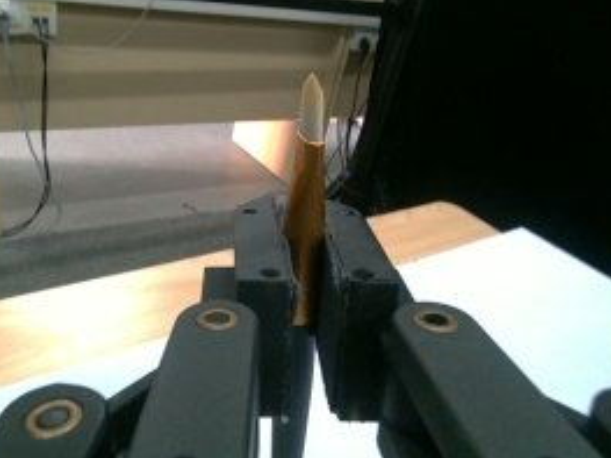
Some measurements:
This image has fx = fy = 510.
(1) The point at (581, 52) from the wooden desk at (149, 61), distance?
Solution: ~1.08 m
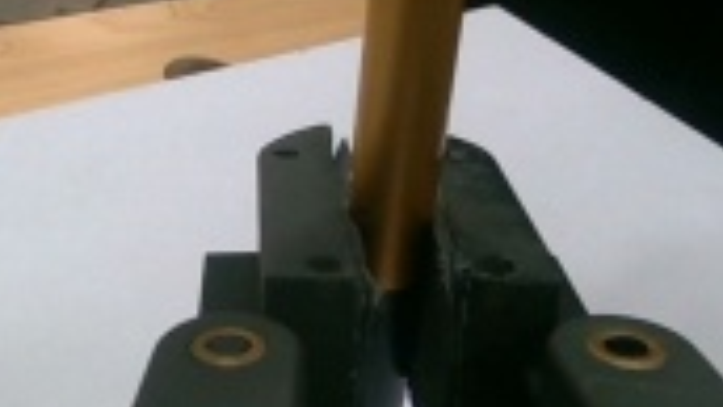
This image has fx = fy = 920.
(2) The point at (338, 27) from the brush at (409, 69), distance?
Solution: ~0.51 m
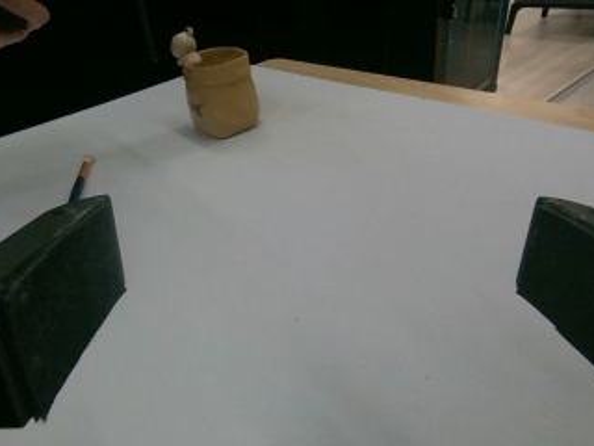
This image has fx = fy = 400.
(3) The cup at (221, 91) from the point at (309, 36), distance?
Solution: ~1.19 m
